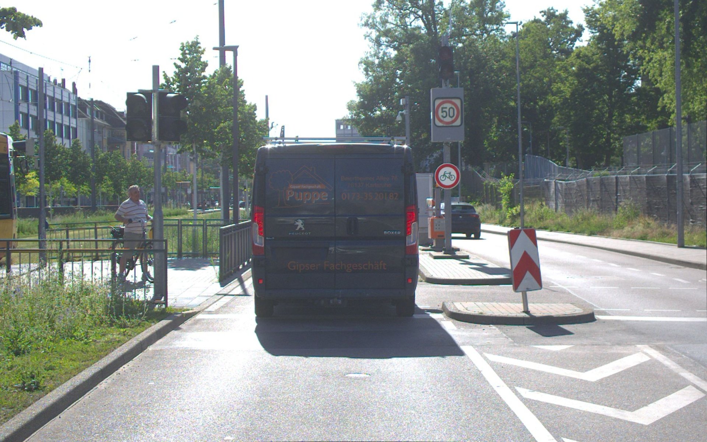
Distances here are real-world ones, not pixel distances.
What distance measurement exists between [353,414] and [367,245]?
593 centimetres

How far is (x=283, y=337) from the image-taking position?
44.6ft

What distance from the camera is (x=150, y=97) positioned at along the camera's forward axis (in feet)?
62.3

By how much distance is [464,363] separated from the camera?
11701mm

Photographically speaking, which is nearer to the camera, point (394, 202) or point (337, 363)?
point (337, 363)

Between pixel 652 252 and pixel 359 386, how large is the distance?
24.3m

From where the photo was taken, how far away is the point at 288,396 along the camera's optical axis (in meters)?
9.60

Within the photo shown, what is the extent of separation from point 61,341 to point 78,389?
3.25 metres

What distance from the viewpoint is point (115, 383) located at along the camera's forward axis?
33.7ft

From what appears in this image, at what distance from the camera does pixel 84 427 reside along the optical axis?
8287 mm

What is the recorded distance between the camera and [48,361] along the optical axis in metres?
10.0

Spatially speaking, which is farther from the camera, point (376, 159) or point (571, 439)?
point (376, 159)

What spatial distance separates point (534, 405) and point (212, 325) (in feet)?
21.0

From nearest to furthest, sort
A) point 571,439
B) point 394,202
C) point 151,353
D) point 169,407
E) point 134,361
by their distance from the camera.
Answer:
1. point 571,439
2. point 169,407
3. point 134,361
4. point 151,353
5. point 394,202

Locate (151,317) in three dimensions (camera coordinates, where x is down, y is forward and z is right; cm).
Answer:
(119, 1493, -236)

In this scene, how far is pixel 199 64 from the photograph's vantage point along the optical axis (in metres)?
34.6

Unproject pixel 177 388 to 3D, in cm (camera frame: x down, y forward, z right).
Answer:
(136, 1007, -138)

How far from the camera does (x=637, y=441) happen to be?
7.91 m

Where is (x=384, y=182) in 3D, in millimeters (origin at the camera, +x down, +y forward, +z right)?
(-396, 14567, 392)

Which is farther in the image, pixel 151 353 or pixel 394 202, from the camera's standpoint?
pixel 394 202

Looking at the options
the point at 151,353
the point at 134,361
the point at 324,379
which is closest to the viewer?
the point at 324,379

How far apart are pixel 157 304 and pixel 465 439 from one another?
333 inches

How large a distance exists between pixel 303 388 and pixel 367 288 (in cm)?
459
